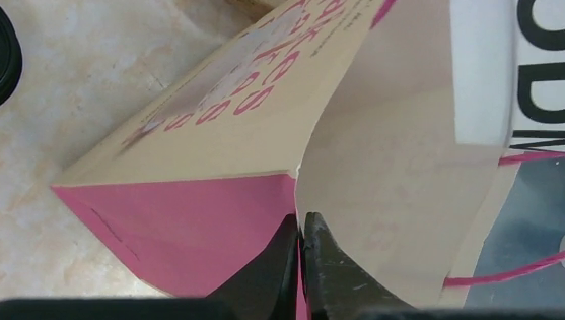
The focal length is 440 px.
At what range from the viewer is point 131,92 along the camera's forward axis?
1.297 ft

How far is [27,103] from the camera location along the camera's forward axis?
357 millimetres

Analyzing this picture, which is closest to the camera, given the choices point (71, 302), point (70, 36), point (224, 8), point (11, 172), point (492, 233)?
point (71, 302)

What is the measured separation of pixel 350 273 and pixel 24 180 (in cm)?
34.0

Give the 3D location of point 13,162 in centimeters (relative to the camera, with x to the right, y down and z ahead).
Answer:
(-21.0, 0.2, 35.0)

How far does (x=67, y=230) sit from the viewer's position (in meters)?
0.365

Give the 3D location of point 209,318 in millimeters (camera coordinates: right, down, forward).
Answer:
(-5, 12, 33)

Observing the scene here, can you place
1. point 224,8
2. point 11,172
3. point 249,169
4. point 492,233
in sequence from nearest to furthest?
1. point 249,169
2. point 11,172
3. point 224,8
4. point 492,233

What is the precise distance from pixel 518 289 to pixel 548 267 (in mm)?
85

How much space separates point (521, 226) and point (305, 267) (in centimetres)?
66.8

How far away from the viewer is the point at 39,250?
35.4 cm

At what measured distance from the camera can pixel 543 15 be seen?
0.106 meters

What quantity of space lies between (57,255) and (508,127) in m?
0.354

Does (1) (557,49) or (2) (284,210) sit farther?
(2) (284,210)

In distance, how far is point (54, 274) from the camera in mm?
358

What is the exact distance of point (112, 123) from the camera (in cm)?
38.5

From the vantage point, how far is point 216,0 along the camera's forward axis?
43.9 centimetres

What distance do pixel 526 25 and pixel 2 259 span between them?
0.379 m

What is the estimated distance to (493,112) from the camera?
122 mm

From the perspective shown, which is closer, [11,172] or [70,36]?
[11,172]

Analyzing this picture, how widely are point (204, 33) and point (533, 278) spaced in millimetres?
610

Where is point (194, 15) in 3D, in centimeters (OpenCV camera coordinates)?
(-8.4, -13.8, 42.7)
